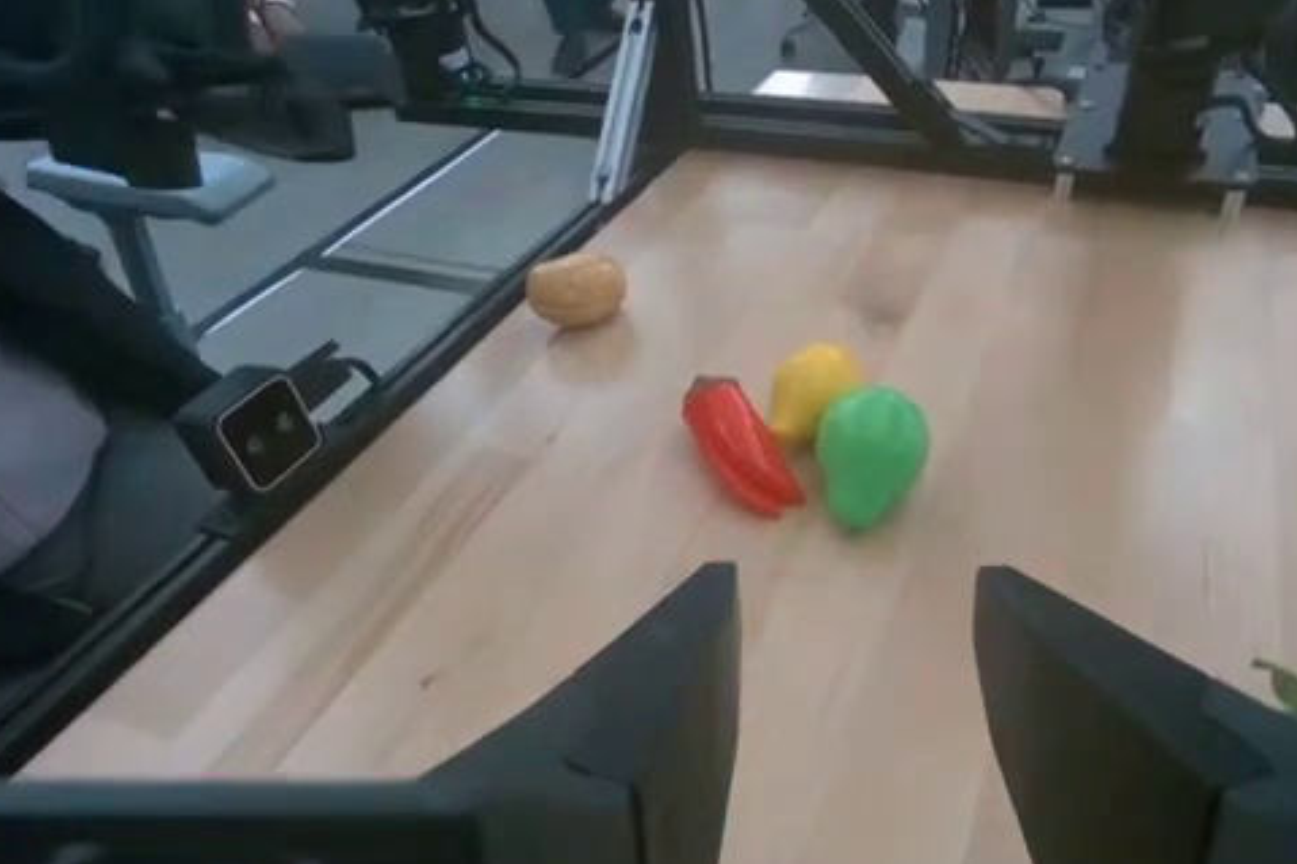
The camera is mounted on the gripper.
The physical width of the red pepper seen at (729, 429) comes out to 1.2 inches.
Looking through the camera, the red pepper seen at (729, 429) is about 16.0 inches away.
